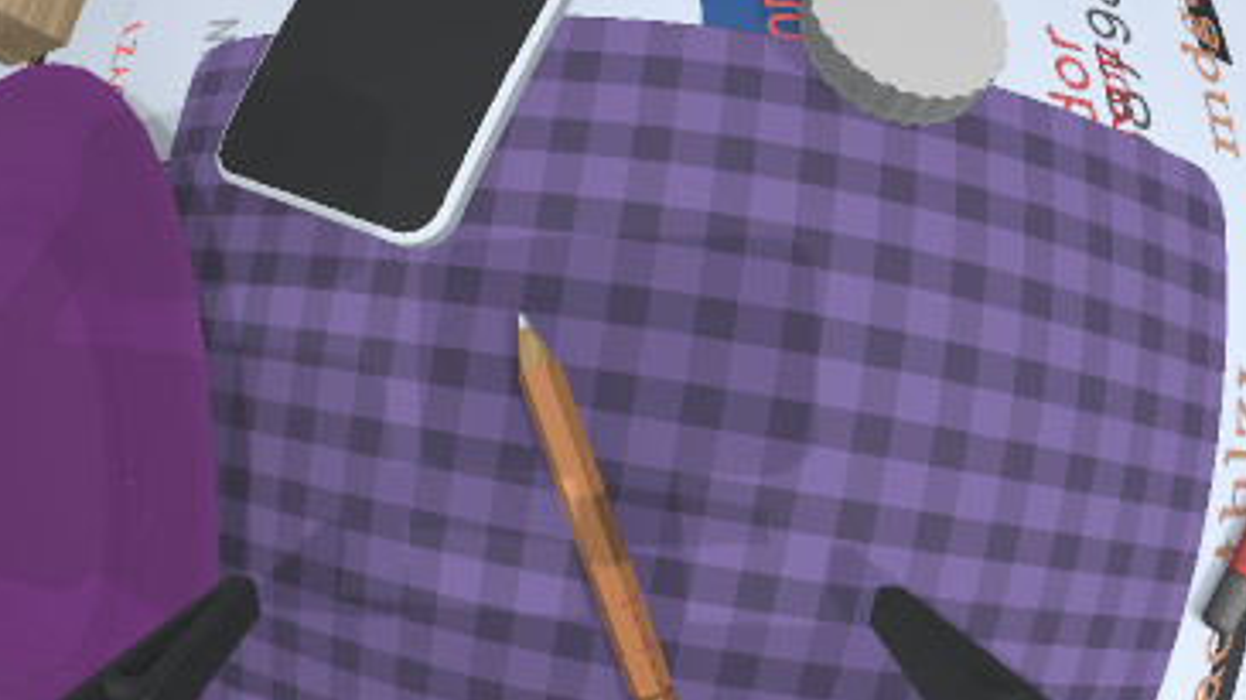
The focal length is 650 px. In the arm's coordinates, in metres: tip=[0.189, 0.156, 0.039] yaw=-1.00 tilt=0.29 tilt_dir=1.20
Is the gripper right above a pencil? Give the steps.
Pencil: pixel (595, 534)
Going straight down, the gripper lands at: (592, 567)
Offset right in the image: about 0.001 m
Offset up in the image: about 0.007 m
Image right, in the arm's axes = (cos(yaw), sin(yaw)) = (cos(-1.00), sin(-1.00)) = (0.540, -0.841)
Image up, in the arm's axes = (-sin(yaw), cos(yaw)) = (0.841, 0.540)
Move = offset right * image right + offset up * image up = 0.001 * (0.540, -0.841) + 0.007 * (0.841, 0.540) = (0.006, 0.003) m
Goal = tip + move = (0.189, 0.156) + (0.006, 0.003) = (0.195, 0.159) m
Length of the move = sqrt(0.006^2 + 0.003^2) = 0.007 m
Lined up (within 0.02 m)? 0.007 < 0.02, so yes
